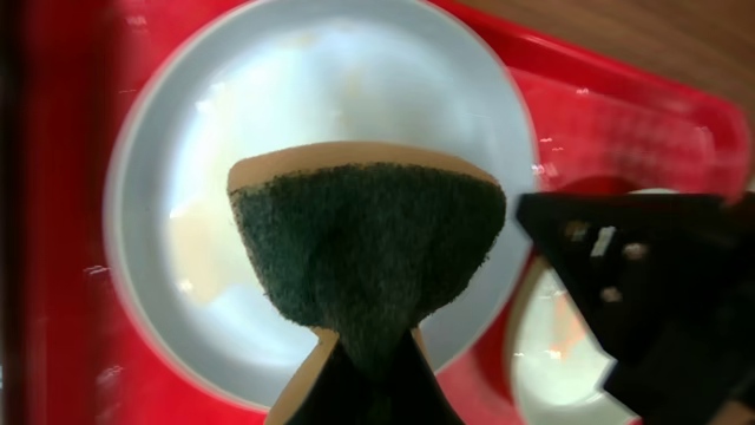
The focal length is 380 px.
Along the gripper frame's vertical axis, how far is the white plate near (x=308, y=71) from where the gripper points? up 0.055 metres
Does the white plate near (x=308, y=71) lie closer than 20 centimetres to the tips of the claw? yes
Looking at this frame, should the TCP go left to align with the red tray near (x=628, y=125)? no
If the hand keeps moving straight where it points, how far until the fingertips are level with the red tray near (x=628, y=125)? about 0.167 metres
